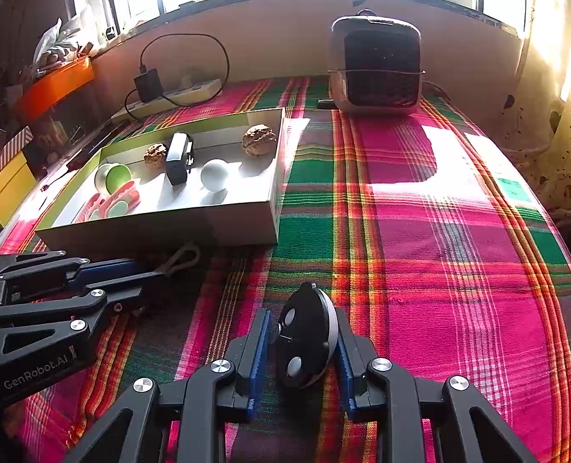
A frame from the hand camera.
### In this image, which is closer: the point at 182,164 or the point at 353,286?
The point at 353,286.

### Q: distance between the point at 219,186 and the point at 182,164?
47 millimetres.

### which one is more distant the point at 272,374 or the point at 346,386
The point at 272,374.

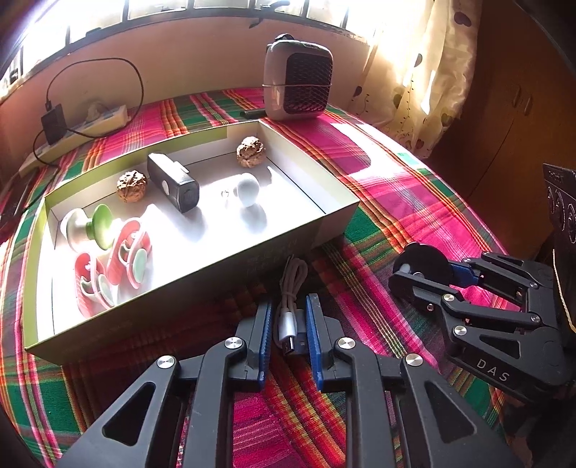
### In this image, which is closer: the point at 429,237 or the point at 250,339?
The point at 250,339.

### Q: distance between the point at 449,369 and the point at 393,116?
716 millimetres.

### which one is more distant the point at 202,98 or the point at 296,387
The point at 202,98.

